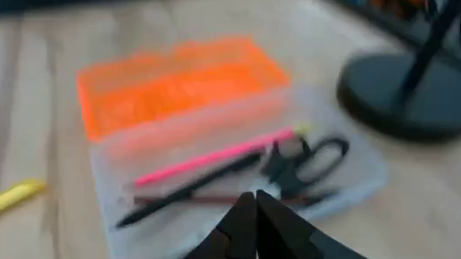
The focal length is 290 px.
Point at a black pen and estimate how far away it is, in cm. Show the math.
Location: (247, 161)
Endpoints: (117, 227), (263, 152)
Size in the image = √((263 − 117)² + (227 − 152)²) = 164 px
Physical size ≈ 13.8 cm
Distance from the camera = focal length × physical size ÷ size in the image = 290 × 13.8 ÷ 164 = 24.4 cm
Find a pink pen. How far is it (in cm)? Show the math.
Location: (256, 143)
Endpoints: (134, 184), (308, 126)
Size in the image = √((308 − 134)² + (184 − 126)²) = 183 px
Physical size ≈ 18.2 cm
Distance from the camera = focal length × physical size ÷ size in the image = 290 × 18.2 ÷ 183 = 28.8 cm
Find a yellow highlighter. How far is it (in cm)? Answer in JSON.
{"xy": [29, 187], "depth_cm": 24.6}
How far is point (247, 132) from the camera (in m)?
0.297
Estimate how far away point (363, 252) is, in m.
0.212
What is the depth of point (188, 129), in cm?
29.9
